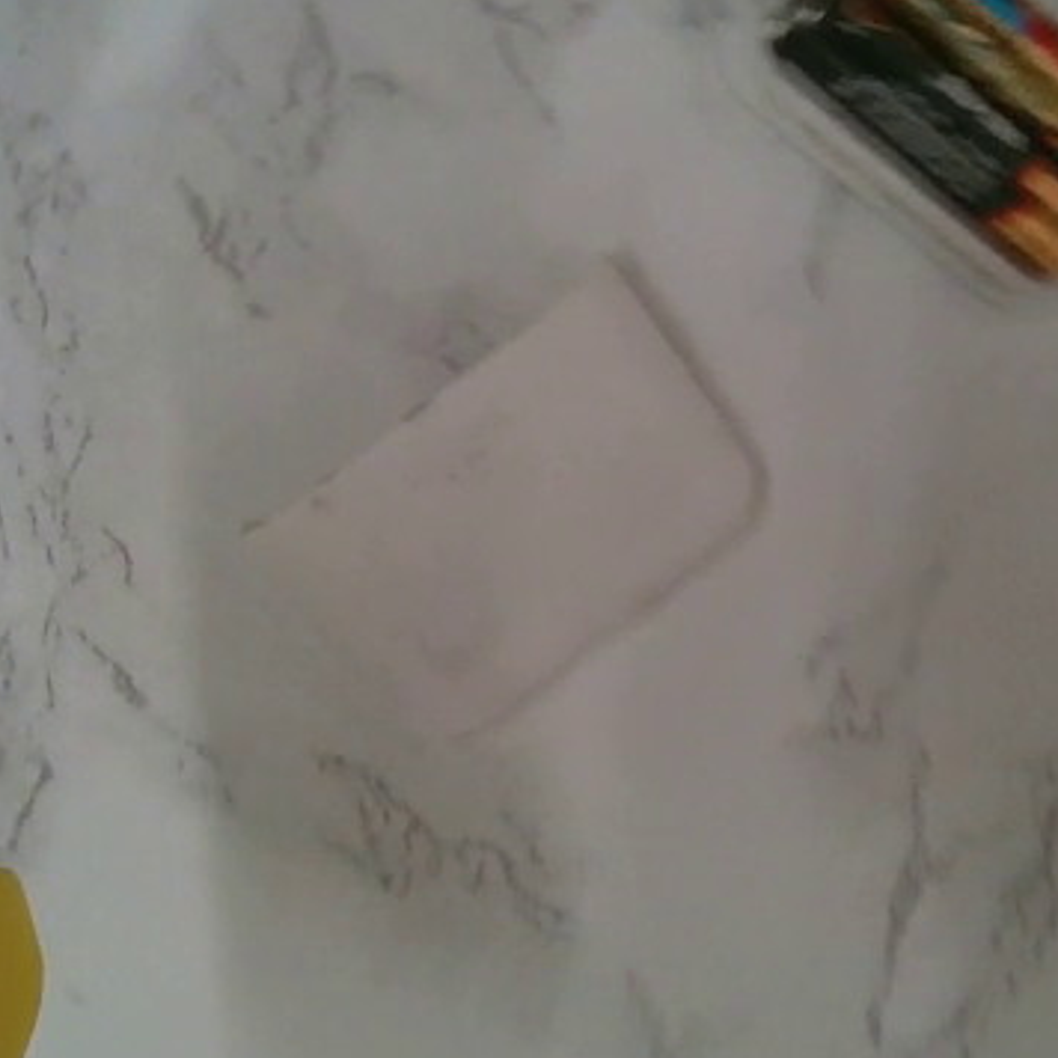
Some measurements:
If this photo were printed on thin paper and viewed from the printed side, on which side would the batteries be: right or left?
right
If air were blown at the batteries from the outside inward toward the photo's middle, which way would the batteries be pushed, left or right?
left
